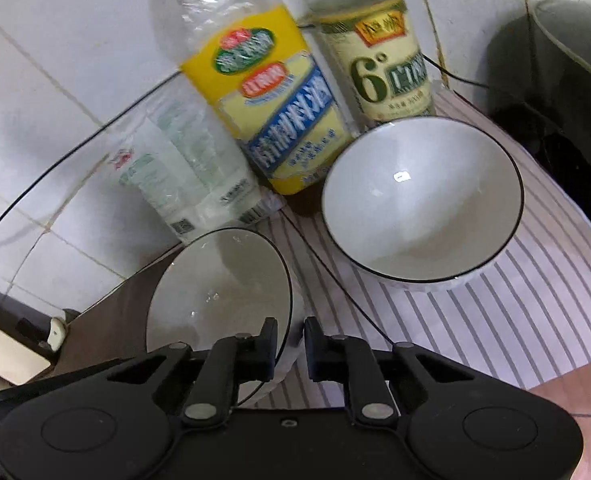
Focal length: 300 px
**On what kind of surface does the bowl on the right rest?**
A striped cloth or mat

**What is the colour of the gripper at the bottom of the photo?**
The gripper is black.

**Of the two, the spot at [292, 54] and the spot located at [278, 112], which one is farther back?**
the spot located at [278, 112]

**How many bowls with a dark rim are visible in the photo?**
There are two bowls with a dark rim.

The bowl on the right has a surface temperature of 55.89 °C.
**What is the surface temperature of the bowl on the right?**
The surface temperature of the bowl on the right is 55.89 °C.

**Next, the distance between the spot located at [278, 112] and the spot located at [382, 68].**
78mm

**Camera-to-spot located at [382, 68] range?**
173mm

